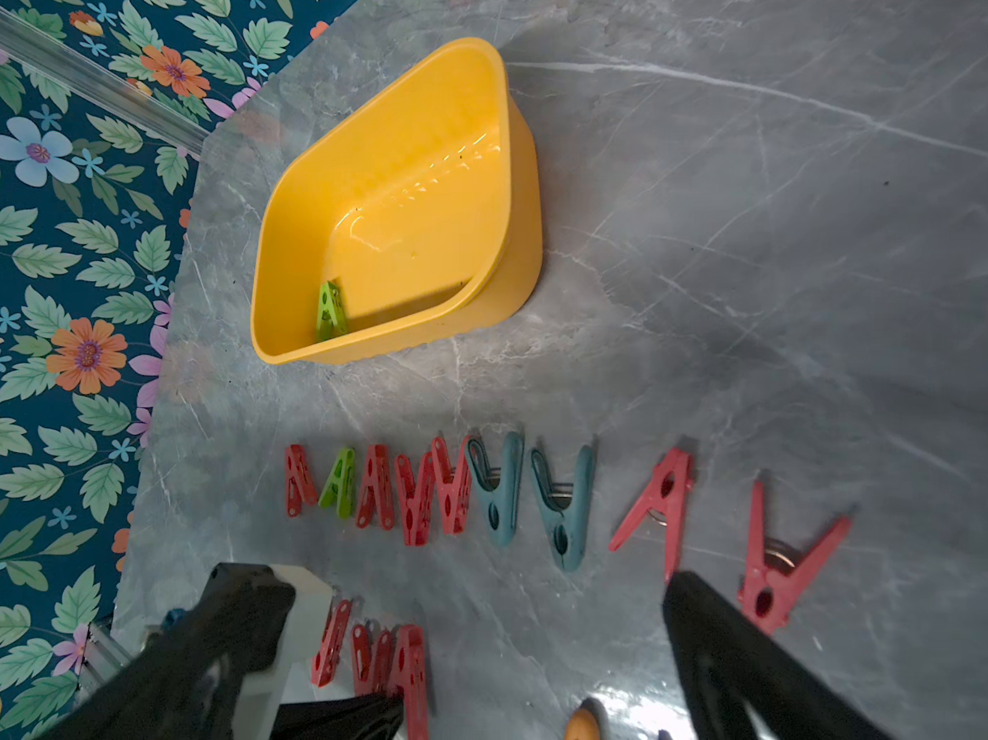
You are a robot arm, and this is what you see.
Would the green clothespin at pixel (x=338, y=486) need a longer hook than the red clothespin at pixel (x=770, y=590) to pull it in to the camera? yes
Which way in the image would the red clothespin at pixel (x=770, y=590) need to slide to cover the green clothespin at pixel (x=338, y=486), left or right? left
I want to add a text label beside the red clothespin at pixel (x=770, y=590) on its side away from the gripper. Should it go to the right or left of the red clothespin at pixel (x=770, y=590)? right
